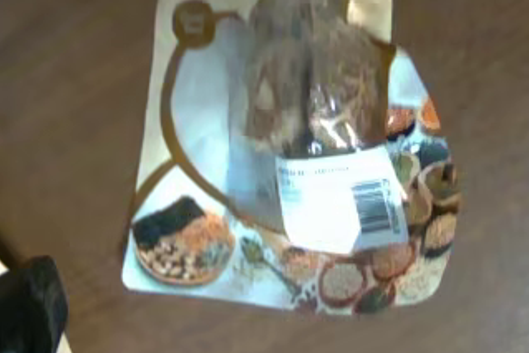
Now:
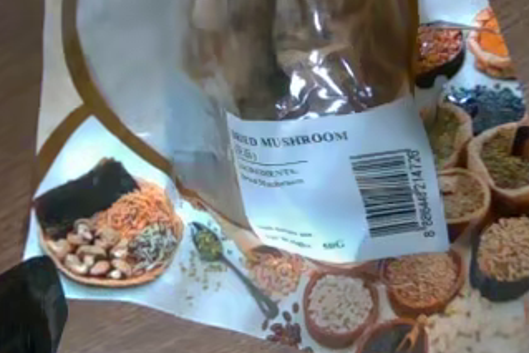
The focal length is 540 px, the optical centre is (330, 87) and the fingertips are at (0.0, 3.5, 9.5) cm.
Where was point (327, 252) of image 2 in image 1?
[335, 245]
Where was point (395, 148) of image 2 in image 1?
[375, 177]
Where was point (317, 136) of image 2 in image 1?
[330, 169]
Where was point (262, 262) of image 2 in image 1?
[290, 260]
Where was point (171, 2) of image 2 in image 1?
[238, 93]
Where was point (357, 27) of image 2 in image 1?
[354, 107]
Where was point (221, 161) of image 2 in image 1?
[265, 193]
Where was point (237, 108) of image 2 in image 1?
[284, 152]
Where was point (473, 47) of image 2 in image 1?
[419, 118]
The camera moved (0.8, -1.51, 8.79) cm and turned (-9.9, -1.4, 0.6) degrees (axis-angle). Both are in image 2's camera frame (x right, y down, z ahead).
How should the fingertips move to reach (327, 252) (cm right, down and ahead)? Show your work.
Match in image 1: (335, 245)
Lens distortion: small
Corrected for the turn = (335, 245) rotated by (9.9, 1.4, -0.6) degrees = (349, 148)
Disparity in y = 148 − 252 = -104 px
Pixels from centre = 148 − 87 = 61 px
Depth = (focal length × move down − pixels from centre × move ahead) ÷ disparity = (540 × (-1.51) − 61 × 8.79) ÷ (-104) = (-815.4 − 536.19) ÷ (-104) = -1351.59 ÷ (-104) = 13.0 cm
Right of the camera = (x − centre x) × depth ÷ focal length = (327 − 330) × 13.0 ÷ 540 = -0.1 cm
Down from the camera = (y − centre y) × depth ÷ focal length = (252 − 87) × 13.0 ÷ 540 = 4.0 cm
Offset = (right, down, depth) − fingertips = (-0.1, 4.0, 13.0) − (0.0, 3.5, 9.5) = (-0.1, 0.5, 3.5) cm
Would closing now pinch that exact spot? no
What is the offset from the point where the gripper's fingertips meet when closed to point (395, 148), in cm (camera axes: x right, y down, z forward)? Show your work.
Match in image 1: (375, 177)
Lens distortion: small
Corrected for the turn = (375, 177) rotated by (9.9, 1.4, -0.6) degrees = (388, 82)
Disparity in y = 82 − 148 = -66 px
Pixels from centre = 82 − 87 = -5 px
Depth = (focal length × move down − pixels from centre × move ahead) ÷ disparity = (540 × (-1.51) − (-5) × 8.79) ÷ (-66) = (-815.4 − (-43.95)) ÷ (-66) = -771.45 ÷ (-66) = 11.7 cm
Right of the camera = (x − centre x) × depth ÷ focal length = (395 − 330) × 11.7 ÷ 540 = 1.4 cm
Down from the camera = (y − centre y) × depth ÷ focal length = (148 − 87) × 11.7 ÷ 540 = 1.3 cm
Offset = (right, down, depth) − fingertips = (1.4, 1.3, 11.7) − (0.0, 3.5, 9.5) = (1.4, -2.2, 2.2) cm
Would closing now pinch that exact spot? no
